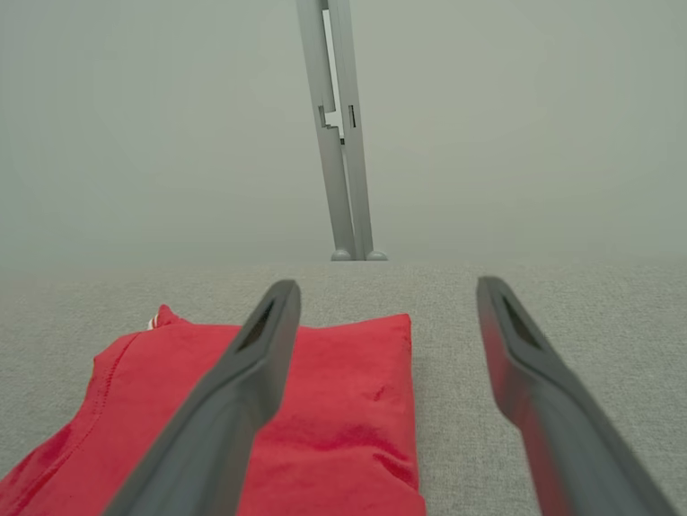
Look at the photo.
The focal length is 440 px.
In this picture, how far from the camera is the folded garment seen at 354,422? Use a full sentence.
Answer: In camera coordinates, the folded garment seen at 354,422 has a depth of 236 mm.
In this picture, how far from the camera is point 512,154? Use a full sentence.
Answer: In camera coordinates, point 512,154 has a depth of 702 mm.
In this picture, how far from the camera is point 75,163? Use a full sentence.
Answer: In camera coordinates, point 75,163 has a depth of 893 mm.
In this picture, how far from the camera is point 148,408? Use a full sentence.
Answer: In camera coordinates, point 148,408 has a depth of 274 mm.
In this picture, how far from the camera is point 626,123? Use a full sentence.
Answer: In camera coordinates, point 626,123 has a depth of 648 mm.
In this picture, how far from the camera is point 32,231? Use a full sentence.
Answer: In camera coordinates, point 32,231 has a depth of 992 mm.
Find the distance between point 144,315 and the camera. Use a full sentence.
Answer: The z-distance from the camera to point 144,315 is 438 mm.
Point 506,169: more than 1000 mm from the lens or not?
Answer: no
